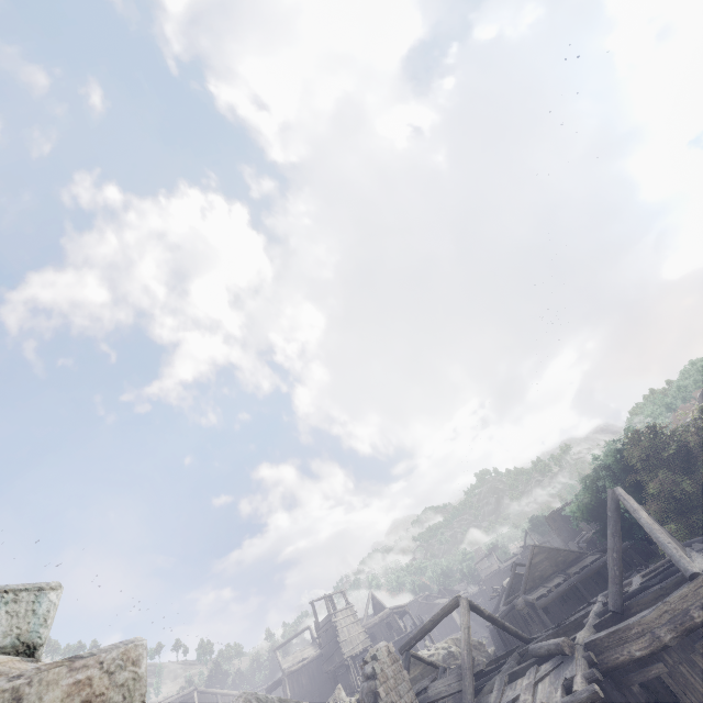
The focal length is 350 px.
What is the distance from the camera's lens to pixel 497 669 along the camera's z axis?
1805 cm

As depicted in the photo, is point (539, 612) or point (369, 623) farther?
point (369, 623)

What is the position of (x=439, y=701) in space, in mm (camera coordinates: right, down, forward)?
(3661, 14486, 14555)

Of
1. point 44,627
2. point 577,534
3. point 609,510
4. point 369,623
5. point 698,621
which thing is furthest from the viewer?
point 577,534

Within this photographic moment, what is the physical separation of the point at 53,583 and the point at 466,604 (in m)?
20.2

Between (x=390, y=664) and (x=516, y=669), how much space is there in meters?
5.56

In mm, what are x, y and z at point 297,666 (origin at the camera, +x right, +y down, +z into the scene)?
(-6255, 36204, 40438)

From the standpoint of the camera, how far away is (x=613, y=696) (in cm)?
1077

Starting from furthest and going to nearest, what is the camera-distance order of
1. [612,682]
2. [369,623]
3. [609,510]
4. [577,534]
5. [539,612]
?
[577,534] > [369,623] > [539,612] > [609,510] > [612,682]

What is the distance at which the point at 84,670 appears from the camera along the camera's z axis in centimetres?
152

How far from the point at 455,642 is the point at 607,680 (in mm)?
32335

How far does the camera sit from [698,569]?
35.1 feet

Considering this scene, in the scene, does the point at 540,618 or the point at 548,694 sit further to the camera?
the point at 540,618

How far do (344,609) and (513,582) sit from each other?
2472 centimetres

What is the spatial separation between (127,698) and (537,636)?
2329 cm

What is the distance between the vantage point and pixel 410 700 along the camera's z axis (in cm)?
1287

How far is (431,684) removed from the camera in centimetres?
1548

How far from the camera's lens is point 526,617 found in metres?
35.9

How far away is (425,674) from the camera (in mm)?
18828

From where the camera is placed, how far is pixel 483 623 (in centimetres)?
7144

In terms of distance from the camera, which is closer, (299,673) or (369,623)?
(299,673)

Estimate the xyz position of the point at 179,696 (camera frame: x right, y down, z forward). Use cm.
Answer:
(-1932, 3882, 3950)

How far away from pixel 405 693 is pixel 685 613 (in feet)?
31.4
